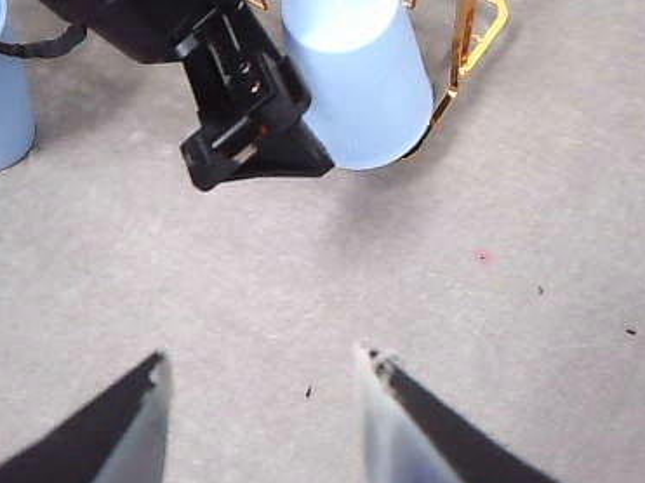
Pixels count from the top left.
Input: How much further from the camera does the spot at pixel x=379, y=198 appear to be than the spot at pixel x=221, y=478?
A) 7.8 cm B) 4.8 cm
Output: A) 7.8 cm
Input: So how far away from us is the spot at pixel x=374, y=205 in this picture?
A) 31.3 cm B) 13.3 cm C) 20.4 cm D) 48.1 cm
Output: D) 48.1 cm
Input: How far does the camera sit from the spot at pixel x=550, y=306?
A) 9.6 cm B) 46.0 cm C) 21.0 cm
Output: B) 46.0 cm
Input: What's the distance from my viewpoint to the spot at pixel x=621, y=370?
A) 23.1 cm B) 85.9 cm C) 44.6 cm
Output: C) 44.6 cm
